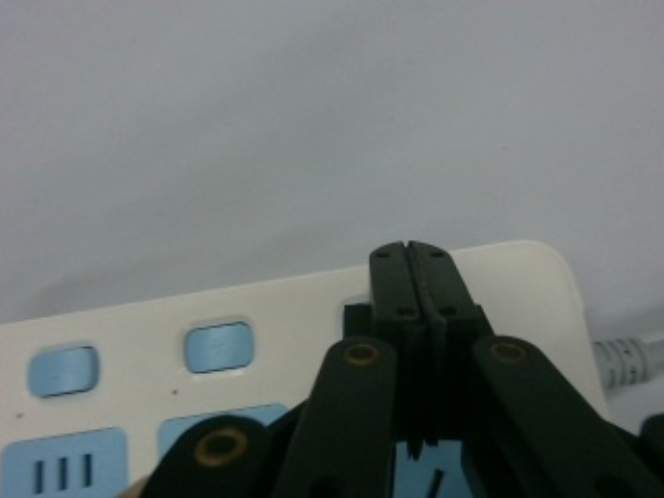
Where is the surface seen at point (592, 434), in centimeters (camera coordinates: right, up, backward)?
(3.1, -2.2, -5.2)

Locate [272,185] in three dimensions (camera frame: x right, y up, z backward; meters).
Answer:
(-0.020, 0.022, -0.160)

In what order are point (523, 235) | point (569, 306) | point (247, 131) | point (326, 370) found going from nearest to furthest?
point (326, 370), point (569, 306), point (523, 235), point (247, 131)

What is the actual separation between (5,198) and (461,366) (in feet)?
0.59

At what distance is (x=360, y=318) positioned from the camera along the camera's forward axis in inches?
3.47

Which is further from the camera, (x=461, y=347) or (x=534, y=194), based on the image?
(x=534, y=194)

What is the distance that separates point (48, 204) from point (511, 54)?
0.581 ft

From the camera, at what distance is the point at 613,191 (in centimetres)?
14.2

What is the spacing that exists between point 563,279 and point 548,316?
0.01 metres

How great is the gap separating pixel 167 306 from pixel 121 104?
0.10 meters

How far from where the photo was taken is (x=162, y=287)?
0.16 metres

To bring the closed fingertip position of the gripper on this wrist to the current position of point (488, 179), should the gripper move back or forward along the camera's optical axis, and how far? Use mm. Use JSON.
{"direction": "forward", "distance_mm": 37}

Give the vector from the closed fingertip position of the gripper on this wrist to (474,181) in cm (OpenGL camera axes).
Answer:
(2.9, 3.0, -3.7)

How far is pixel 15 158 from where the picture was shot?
0.18m

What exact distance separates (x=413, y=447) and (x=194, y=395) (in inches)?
2.45

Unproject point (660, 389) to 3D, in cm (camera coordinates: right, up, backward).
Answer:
(10.0, -4.3, -12.8)

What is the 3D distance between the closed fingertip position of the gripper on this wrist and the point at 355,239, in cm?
4.2

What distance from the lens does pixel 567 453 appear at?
0.161ft

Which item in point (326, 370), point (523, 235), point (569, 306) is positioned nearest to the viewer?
point (326, 370)

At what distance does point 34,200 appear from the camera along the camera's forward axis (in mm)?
174

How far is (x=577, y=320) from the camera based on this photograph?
110 millimetres

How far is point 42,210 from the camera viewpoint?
0.566 ft

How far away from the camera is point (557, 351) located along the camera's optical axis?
0.357 feet

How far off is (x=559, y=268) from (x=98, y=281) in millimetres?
148

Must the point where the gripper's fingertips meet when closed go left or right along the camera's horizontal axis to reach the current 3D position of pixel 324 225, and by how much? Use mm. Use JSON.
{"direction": "left", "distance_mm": 21}

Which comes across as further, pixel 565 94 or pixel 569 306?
pixel 565 94
